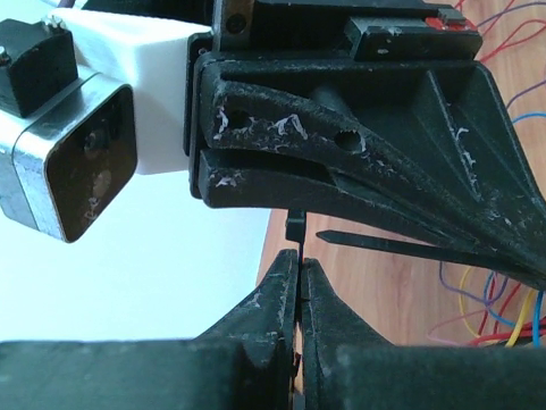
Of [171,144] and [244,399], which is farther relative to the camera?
[171,144]

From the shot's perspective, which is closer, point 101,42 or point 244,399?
point 244,399

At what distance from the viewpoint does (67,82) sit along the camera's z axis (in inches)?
4.91

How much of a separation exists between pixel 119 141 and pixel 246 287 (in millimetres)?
582

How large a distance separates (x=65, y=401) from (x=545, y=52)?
0.372 m

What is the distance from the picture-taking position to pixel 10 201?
0.129 meters

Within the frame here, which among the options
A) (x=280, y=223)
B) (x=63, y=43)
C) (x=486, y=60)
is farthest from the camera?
(x=280, y=223)

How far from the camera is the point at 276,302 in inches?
3.91

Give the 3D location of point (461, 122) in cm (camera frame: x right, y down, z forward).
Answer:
(6.7, -2.9, 15.3)

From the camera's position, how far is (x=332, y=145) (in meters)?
0.128

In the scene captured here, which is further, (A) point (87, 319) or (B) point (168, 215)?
(B) point (168, 215)

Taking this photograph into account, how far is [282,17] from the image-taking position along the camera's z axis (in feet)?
0.433

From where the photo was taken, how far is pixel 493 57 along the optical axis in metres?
0.364

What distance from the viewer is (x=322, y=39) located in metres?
0.141

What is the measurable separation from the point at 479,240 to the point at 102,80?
120 millimetres

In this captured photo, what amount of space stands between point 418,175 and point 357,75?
0.121ft

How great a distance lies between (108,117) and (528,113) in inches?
11.28

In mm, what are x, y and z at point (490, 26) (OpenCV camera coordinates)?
(194, -159, 382)

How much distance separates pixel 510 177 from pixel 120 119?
12.5 centimetres

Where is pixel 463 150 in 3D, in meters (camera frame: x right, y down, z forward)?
(0.061, -0.017, 0.138)

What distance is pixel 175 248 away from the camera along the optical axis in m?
0.681

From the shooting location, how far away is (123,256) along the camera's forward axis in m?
0.642

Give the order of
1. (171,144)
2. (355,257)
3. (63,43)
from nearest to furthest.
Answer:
(63,43)
(171,144)
(355,257)
